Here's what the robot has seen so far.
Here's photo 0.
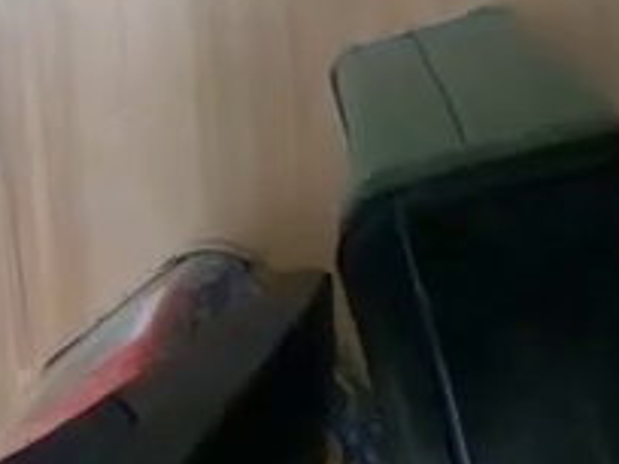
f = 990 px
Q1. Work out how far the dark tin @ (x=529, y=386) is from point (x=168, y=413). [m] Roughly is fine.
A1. 0.03 metres.

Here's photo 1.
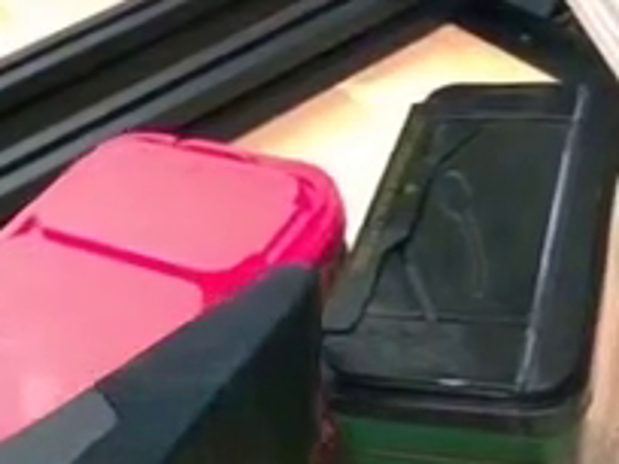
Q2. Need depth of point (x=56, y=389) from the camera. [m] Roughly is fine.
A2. 0.12 metres.

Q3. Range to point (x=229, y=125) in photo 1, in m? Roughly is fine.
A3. 0.30 metres.

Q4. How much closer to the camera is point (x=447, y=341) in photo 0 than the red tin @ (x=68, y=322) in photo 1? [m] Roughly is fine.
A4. 0.05 metres.

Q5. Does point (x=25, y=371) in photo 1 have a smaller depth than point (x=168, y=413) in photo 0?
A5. No.

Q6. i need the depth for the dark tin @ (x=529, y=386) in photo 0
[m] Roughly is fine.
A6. 0.08 metres.

